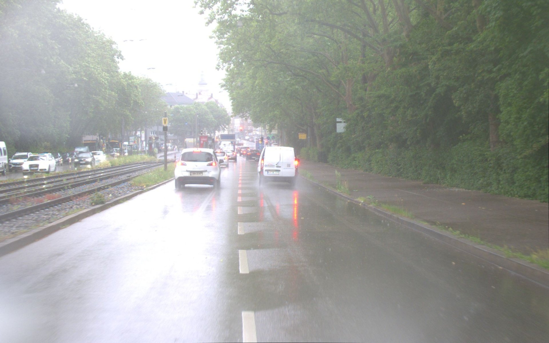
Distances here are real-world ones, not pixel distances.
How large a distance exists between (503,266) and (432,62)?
71.8 ft

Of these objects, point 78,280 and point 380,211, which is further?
point 380,211

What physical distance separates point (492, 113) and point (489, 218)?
548 inches

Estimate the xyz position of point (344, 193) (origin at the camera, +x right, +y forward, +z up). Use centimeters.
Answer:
(268, 3687, -96)

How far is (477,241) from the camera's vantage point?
15745mm

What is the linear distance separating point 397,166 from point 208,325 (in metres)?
43.4

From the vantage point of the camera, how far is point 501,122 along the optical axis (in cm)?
3166

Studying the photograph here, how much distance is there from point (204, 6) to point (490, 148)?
80.2 ft

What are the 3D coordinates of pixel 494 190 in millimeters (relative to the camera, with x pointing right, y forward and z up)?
(7013, 30997, -697)

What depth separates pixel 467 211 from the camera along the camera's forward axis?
75.9 feet

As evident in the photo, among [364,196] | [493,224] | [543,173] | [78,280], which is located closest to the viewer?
[78,280]

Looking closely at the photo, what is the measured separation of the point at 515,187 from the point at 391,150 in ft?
83.4

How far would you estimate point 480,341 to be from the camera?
8.12 meters

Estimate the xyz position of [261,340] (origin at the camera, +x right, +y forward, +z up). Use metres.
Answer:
(-0.09, 8.01, -1.40)

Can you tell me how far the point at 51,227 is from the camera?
17978 millimetres

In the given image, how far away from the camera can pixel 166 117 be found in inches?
2135

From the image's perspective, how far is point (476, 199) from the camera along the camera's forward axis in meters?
28.3

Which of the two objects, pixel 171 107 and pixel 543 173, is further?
pixel 171 107

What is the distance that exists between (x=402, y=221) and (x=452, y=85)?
1543 centimetres

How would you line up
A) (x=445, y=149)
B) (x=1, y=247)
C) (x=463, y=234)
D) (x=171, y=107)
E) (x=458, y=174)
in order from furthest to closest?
(x=171, y=107) → (x=445, y=149) → (x=458, y=174) → (x=463, y=234) → (x=1, y=247)

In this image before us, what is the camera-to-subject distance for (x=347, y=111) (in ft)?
260

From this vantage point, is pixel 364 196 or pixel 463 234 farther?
pixel 364 196

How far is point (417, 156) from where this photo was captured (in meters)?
44.9
